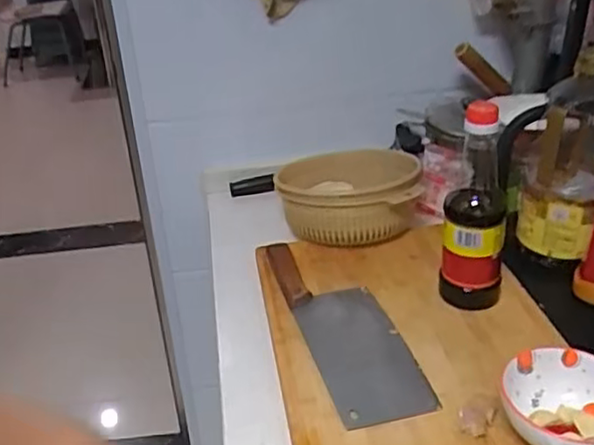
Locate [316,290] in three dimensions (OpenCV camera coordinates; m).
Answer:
(0.023, 0.086, 0.824)

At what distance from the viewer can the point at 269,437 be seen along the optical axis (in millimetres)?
638

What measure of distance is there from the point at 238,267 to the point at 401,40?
0.666 meters

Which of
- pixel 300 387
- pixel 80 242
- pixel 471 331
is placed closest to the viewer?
pixel 300 387

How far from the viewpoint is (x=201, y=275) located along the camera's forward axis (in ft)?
3.881

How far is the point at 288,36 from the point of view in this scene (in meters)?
1.082

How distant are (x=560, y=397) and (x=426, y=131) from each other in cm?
48.3

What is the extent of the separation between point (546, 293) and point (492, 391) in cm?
23.7

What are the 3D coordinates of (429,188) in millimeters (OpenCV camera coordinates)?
(196, -51, 987)

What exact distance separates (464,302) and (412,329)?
0.069 metres

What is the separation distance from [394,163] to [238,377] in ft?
1.396

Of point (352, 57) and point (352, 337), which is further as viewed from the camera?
point (352, 57)

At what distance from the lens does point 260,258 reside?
0.894m

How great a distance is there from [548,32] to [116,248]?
1.814 metres

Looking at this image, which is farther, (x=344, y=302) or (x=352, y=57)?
(x=352, y=57)

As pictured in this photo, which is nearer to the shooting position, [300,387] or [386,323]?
[300,387]

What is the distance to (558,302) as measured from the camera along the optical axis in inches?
32.98

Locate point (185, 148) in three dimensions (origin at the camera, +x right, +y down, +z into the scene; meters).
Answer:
(-0.245, -0.163, 1.396)

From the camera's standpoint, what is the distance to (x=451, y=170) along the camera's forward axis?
976 millimetres

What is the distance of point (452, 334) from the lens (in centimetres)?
76.3

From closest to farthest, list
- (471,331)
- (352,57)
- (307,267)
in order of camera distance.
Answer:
(471,331) < (307,267) < (352,57)

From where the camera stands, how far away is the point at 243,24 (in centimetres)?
102.7

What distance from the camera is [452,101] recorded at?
3.397ft
